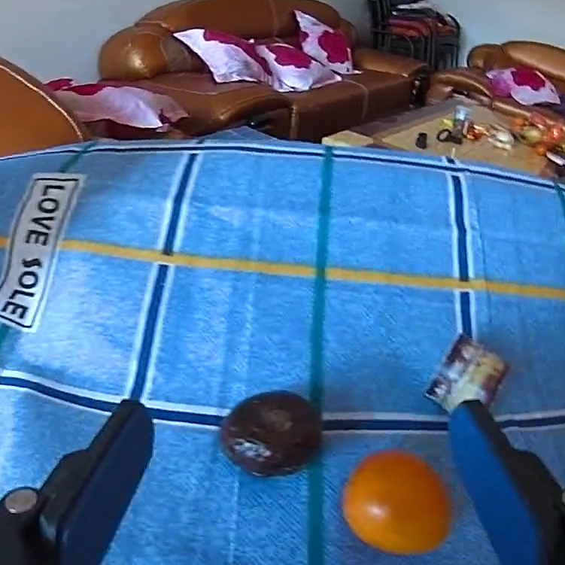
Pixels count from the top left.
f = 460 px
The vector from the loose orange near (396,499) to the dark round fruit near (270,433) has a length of 2 in.
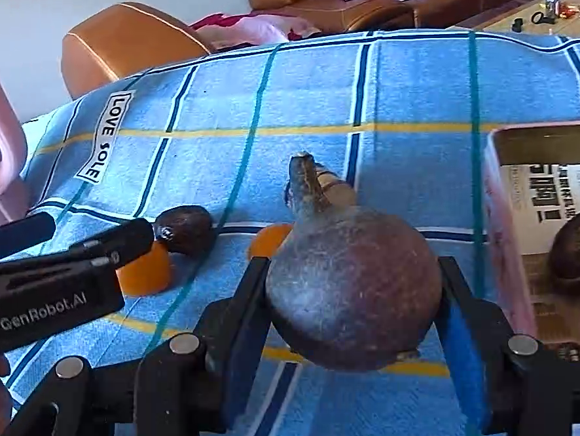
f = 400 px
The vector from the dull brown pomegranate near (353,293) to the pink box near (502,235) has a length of 4 in.
